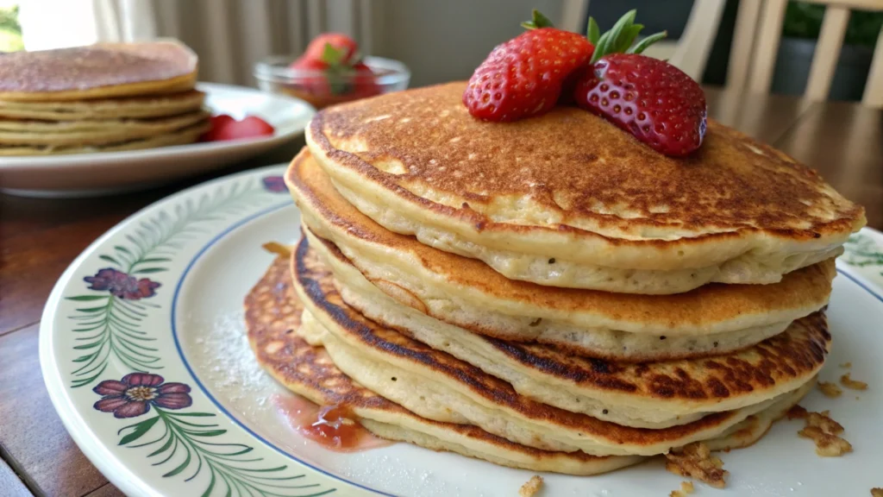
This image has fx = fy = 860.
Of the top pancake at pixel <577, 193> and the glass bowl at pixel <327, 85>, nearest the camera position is the top pancake.
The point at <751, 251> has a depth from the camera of 0.21 metres.
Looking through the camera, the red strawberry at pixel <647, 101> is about 0.23 metres away.
